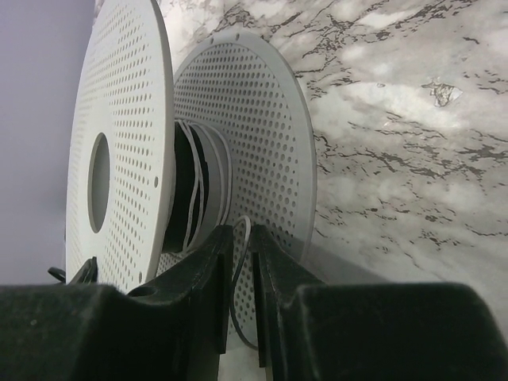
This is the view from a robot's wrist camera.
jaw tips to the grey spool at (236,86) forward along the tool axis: 7.8 centimeters.
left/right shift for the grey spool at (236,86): Left 0.4 centimeters.
